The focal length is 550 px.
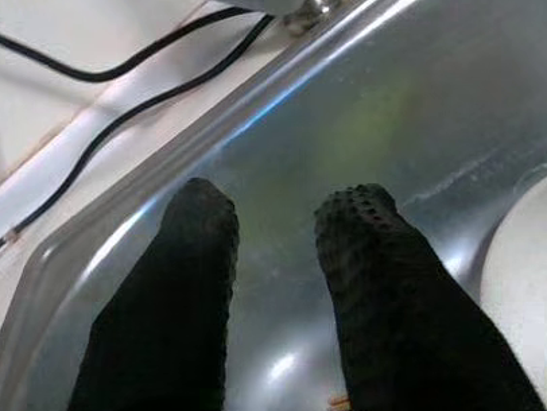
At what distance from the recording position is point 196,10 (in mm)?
362

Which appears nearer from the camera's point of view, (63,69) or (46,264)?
(63,69)

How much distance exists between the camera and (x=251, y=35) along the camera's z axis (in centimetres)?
34.4

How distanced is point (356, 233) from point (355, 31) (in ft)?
0.705

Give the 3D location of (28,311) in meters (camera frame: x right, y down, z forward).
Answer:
(-0.148, 0.064, 0.321)

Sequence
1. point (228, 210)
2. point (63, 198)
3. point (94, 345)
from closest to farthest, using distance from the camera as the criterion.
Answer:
1. point (94, 345)
2. point (228, 210)
3. point (63, 198)

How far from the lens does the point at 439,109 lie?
298 millimetres

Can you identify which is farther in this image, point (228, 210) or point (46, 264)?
point (46, 264)

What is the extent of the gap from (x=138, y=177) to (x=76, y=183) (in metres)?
0.096

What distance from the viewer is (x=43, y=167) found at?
40.7 centimetres

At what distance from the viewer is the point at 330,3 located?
11.97 inches

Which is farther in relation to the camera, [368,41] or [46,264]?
[46,264]

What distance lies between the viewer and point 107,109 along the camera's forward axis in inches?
15.30

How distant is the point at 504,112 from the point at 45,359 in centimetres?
28.6

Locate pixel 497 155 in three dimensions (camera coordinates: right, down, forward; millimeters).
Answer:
(129, -29, 316)

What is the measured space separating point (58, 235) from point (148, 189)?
0.086m

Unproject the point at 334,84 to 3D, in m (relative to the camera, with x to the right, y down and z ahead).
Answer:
(0.032, -0.064, 0.284)

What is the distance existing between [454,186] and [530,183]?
0.143 ft

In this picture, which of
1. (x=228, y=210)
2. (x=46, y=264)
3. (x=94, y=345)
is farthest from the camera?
(x=46, y=264)

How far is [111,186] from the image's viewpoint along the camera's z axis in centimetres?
35.7

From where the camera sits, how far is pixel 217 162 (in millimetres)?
303

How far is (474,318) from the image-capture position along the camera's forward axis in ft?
0.225
